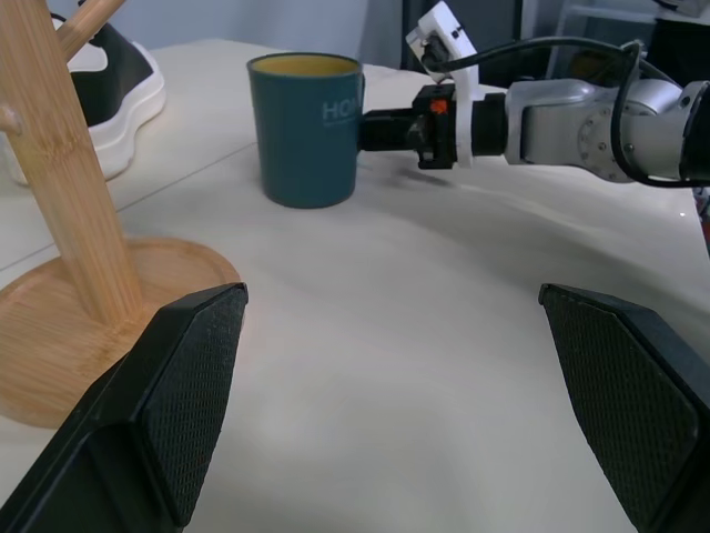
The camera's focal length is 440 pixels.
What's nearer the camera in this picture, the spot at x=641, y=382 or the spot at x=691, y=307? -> The spot at x=641, y=382
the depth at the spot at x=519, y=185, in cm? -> Around 39.5 cm
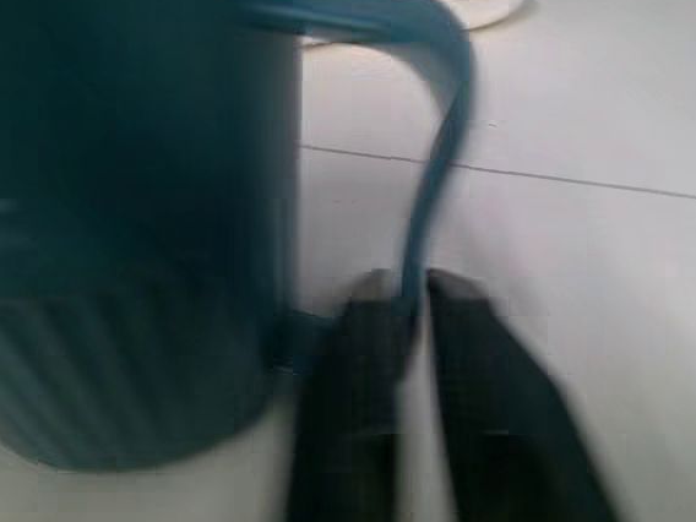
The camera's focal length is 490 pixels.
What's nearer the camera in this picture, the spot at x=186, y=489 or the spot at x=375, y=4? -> The spot at x=375, y=4
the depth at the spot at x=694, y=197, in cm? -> Around 18.1 cm
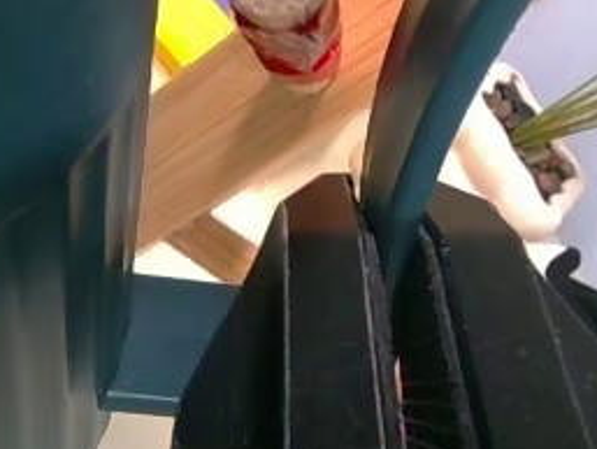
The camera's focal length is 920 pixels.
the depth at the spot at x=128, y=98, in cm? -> Around 8.1 cm
